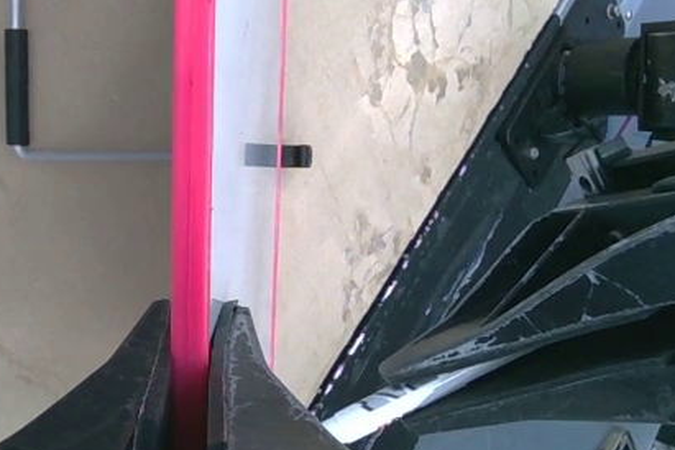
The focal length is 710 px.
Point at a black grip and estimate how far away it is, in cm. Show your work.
Position in the image: (13, 36)
Edges: (17, 28), (17, 145)
Apparent size = 145 - 28 = 117 px
Actual size ≈ 5.3 cm
Distance = focal length · actual size / apparent size = 710 · 5.3 / 117 = 32.2 cm
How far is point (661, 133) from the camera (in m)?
0.520
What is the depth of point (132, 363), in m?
0.106
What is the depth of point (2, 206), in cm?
32.9
